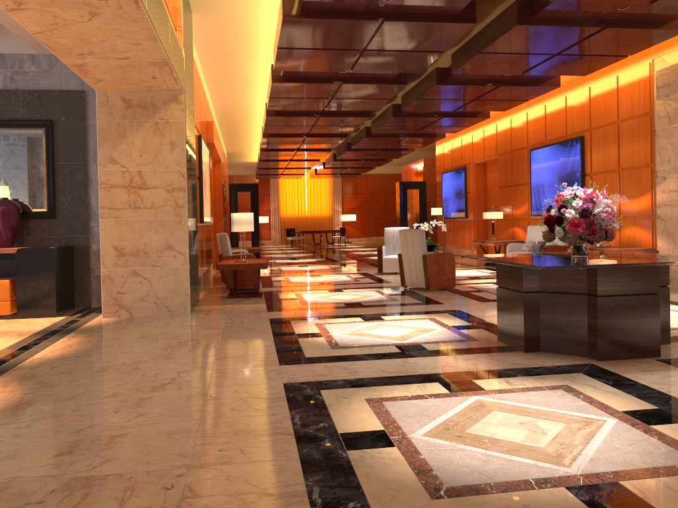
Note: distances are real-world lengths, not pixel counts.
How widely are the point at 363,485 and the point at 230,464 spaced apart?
0.65 meters

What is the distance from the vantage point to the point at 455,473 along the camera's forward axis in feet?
8.29

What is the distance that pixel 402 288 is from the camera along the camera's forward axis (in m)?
9.58

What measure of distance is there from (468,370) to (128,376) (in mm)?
2477

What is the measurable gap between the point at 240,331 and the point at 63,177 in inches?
150

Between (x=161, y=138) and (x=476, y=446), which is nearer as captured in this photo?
(x=476, y=446)

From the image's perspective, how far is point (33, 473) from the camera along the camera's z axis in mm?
2623

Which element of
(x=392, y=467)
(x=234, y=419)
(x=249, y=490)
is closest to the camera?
(x=249, y=490)

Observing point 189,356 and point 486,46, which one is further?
point 486,46

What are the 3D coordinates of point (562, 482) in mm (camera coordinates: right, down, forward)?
(920, 1038, 2415)

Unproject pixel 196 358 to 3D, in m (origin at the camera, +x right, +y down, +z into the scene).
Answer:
(-1.18, 1.05, 4.84)

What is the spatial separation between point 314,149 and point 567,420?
1527cm

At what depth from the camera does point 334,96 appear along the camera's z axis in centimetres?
1014

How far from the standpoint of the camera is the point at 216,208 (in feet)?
49.2

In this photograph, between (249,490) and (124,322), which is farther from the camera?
(124,322)

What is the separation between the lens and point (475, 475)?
250cm

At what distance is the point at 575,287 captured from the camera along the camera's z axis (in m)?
4.60

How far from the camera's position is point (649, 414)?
3.22 metres

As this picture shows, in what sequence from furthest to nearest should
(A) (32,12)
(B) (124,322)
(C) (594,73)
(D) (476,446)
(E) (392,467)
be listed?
1. (C) (594,73)
2. (B) (124,322)
3. (A) (32,12)
4. (D) (476,446)
5. (E) (392,467)

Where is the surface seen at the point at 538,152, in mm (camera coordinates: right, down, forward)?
(4200, -1644, 12343)

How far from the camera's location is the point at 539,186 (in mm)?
12327

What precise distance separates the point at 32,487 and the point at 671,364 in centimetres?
413

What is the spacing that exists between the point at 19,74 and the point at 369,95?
210 inches
